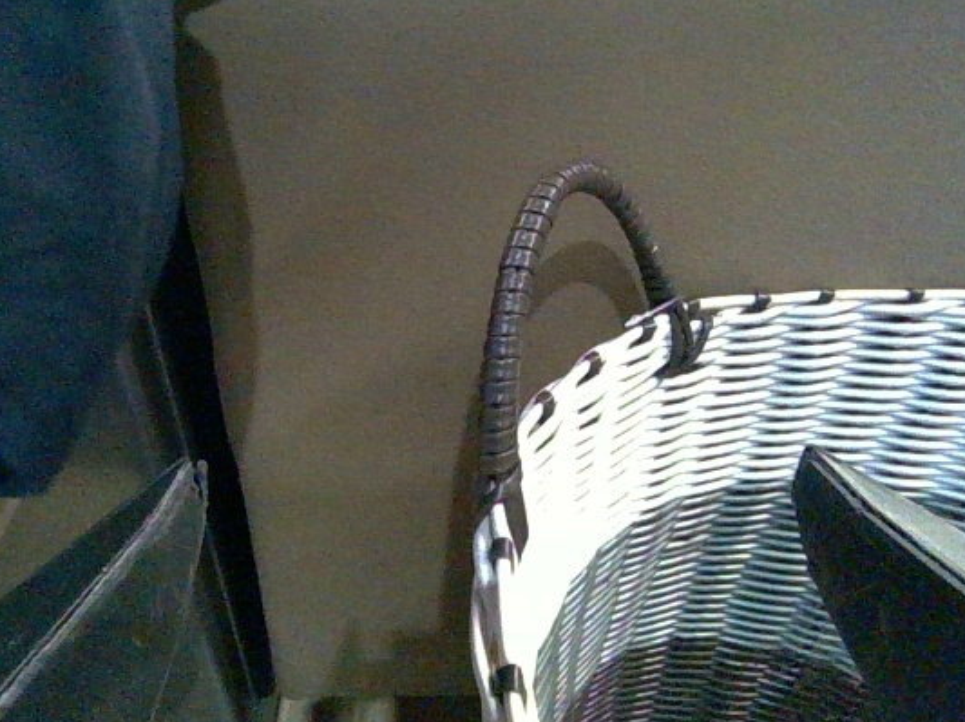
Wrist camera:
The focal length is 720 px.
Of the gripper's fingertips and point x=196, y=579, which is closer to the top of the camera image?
the gripper's fingertips
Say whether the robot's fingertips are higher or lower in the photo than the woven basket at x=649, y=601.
higher
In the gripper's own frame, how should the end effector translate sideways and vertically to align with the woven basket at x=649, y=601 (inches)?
right: 4.8 in, then down: 11.0 in
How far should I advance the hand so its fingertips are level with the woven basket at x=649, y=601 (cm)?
19.6 cm
